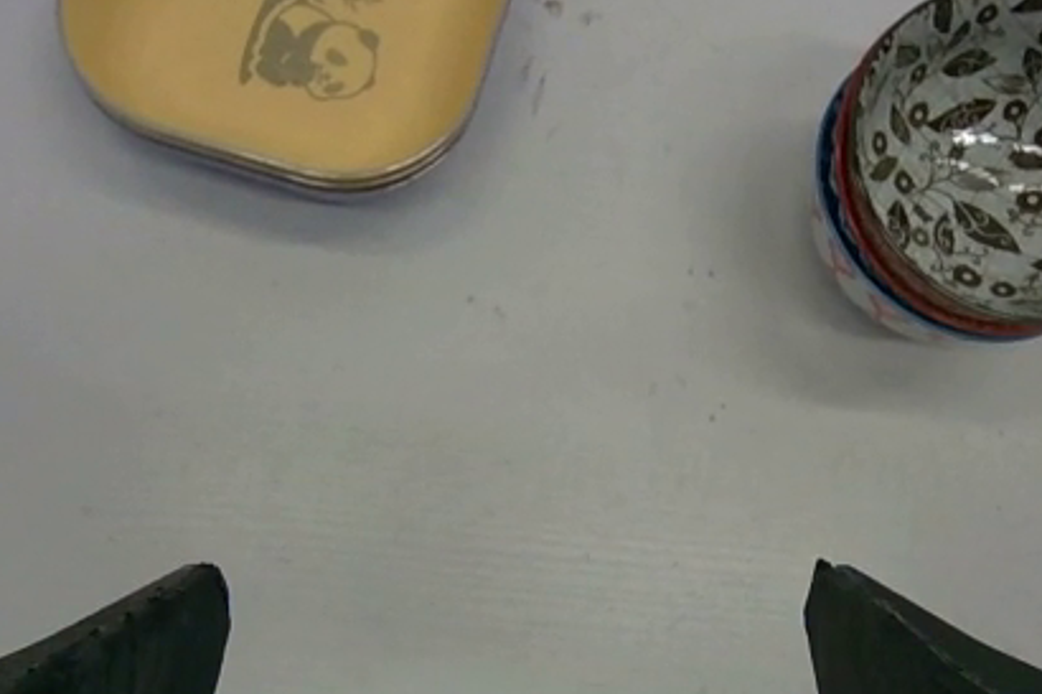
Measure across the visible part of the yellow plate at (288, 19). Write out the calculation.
Real size ≈ 14.7 cm
Opposite edges: (59, 20), (499, 20)
Size in the image = 499 - 59 = 440 px
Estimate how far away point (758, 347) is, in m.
0.39
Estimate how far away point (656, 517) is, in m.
0.37
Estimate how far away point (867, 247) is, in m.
0.33
